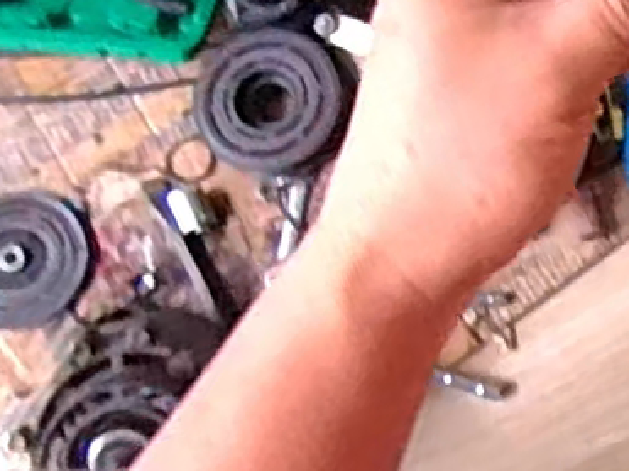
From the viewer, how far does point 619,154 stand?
2.500 ft

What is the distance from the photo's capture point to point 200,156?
874 millimetres

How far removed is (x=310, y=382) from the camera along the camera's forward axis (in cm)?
25.7

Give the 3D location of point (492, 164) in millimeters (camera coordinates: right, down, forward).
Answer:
(43, -17, 242)

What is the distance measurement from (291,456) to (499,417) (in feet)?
1.743

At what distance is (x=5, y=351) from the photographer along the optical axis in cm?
87.4

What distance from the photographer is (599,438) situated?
2.473 feet

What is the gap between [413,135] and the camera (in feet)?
0.820

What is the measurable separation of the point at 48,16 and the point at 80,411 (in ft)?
1.313

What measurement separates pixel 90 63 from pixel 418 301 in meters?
0.696

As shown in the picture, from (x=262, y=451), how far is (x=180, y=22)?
0.654 metres

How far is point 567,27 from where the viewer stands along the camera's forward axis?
0.786 feet

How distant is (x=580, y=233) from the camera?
0.765 m

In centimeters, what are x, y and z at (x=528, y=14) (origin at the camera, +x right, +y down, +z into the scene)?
(5.2, -5.5, 24.5)

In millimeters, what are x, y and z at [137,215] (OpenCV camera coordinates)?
(-134, -18, 881)

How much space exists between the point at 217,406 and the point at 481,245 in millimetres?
74

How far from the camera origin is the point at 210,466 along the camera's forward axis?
261 millimetres

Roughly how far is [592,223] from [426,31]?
54.2cm
